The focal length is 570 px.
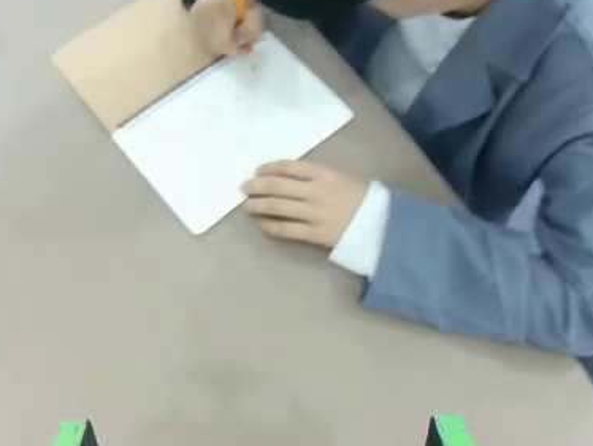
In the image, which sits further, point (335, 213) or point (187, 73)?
point (187, 73)

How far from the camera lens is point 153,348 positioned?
1.648 ft

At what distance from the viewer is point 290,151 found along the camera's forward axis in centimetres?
58.2

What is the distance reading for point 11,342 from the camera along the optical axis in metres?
0.49

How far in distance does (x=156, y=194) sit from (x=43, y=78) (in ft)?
0.65

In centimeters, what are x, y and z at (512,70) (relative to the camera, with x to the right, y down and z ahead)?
(20.2, -14.8, 50.8)

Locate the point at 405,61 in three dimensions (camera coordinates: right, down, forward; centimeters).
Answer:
(11.9, -18.2, 62.1)

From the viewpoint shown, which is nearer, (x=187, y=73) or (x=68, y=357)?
(x=68, y=357)

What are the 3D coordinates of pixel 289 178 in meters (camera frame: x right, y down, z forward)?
(-0.007, -0.041, 0.531)

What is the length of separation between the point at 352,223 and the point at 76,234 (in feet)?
0.86

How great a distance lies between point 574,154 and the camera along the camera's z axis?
1.587 feet

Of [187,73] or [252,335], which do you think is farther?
[187,73]

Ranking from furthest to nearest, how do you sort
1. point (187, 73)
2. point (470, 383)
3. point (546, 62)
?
1. point (187, 73)
2. point (470, 383)
3. point (546, 62)

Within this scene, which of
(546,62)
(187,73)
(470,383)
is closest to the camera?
(546,62)

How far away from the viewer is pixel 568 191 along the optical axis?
498mm

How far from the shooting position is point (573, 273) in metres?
0.51

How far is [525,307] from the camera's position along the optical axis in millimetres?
503

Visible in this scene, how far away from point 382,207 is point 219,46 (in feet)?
0.74

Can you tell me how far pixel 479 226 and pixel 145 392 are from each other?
0.34 m

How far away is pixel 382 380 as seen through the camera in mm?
516

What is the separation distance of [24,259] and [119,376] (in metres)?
0.15

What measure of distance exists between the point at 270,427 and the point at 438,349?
17.7cm

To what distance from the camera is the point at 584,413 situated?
20.71 inches
